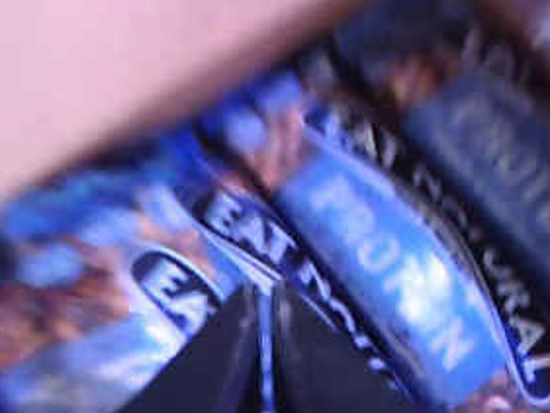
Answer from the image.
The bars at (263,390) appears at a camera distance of 12.0 centimeters.
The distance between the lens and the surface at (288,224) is 21.5 centimeters.
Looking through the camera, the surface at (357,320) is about 21.1 centimeters away.
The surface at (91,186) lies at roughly 19.2 centimeters from the camera.
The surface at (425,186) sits 22.4 centimeters from the camera.
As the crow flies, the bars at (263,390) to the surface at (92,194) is 8.5 centimeters.
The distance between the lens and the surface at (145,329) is 18.5 centimeters.
